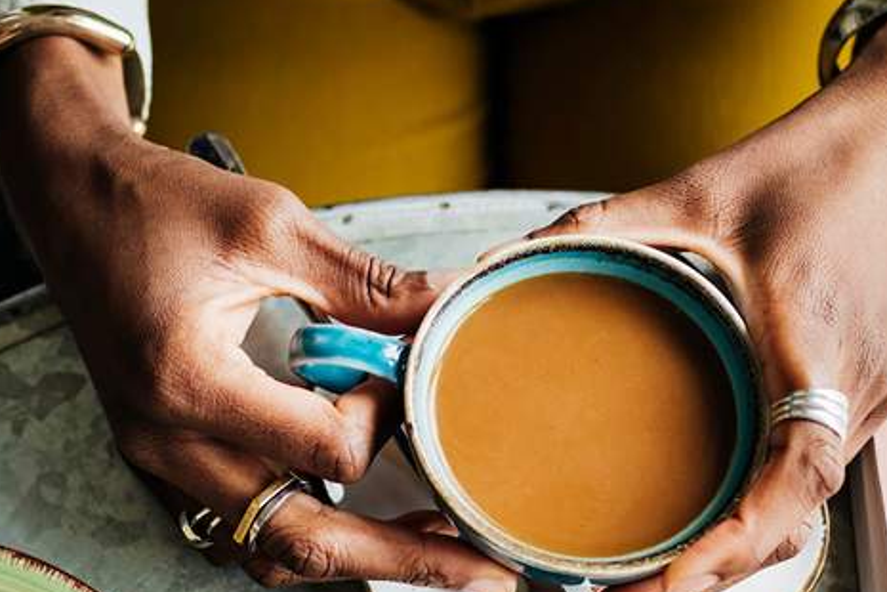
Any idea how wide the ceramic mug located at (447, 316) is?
About 9.0 centimetres.

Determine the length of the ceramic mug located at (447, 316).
About 12.7 centimetres.

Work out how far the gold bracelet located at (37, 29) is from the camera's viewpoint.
About 51.6 centimetres.

